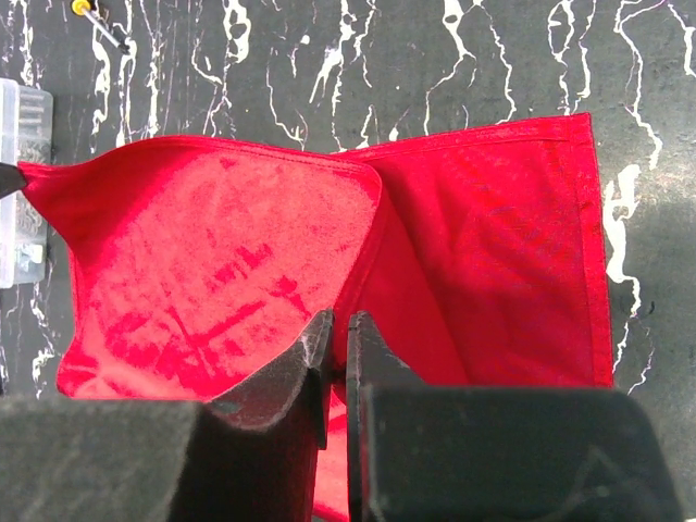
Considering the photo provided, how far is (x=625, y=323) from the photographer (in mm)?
208

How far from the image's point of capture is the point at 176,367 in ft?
1.261

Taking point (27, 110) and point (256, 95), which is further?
point (27, 110)

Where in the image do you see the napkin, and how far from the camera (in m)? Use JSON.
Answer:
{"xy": [219, 261], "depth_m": 0.346}

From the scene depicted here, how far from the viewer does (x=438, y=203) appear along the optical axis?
25.0 centimetres

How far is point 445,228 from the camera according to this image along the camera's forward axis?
249mm

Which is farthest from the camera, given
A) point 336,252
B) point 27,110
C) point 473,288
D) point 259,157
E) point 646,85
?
point 27,110

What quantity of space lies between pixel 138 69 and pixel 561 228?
0.355 m

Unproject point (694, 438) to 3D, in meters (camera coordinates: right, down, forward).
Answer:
(0.150, 0.077, 0.196)

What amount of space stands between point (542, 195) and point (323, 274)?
136 mm

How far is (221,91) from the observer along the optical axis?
0.342m

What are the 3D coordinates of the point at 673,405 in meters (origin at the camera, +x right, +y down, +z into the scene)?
(0.143, 0.063, 0.199)

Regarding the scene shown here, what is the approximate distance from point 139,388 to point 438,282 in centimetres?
29.0

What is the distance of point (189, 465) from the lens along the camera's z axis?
0.035 m

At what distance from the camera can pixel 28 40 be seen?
1.609ft

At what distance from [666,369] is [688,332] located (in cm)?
1.9

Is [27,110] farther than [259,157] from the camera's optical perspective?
Yes

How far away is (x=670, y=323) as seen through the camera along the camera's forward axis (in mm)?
198
